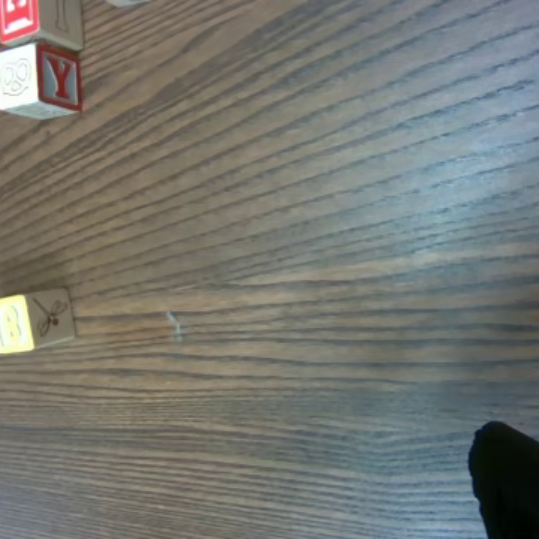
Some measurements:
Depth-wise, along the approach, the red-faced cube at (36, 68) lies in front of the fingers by 18.5 cm.
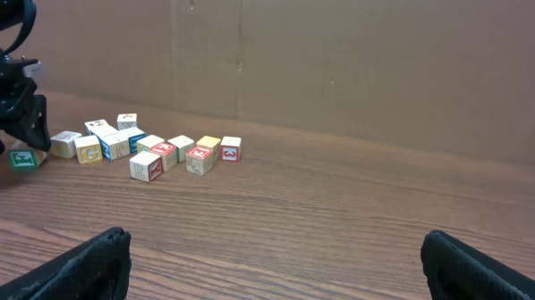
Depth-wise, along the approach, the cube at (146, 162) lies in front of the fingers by 27.4 cm.
